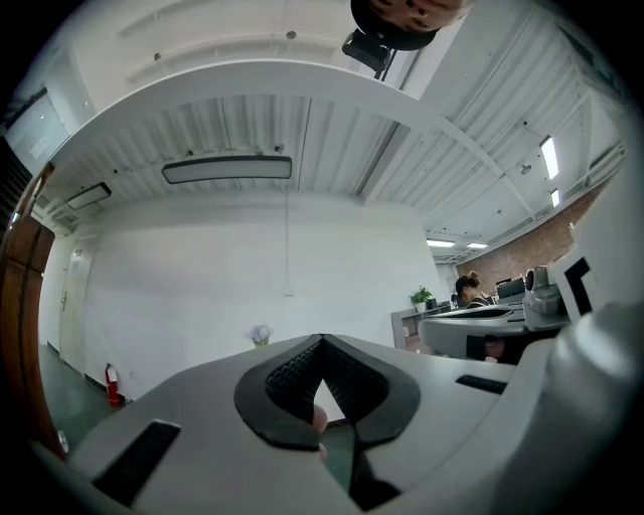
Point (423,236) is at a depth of 2.0 metres.
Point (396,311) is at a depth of 1.5 metres.
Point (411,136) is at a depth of 1.0 metres.
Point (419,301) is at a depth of 1.5 metres.
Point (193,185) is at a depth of 1.4 metres.
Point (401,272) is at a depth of 1.7 metres.
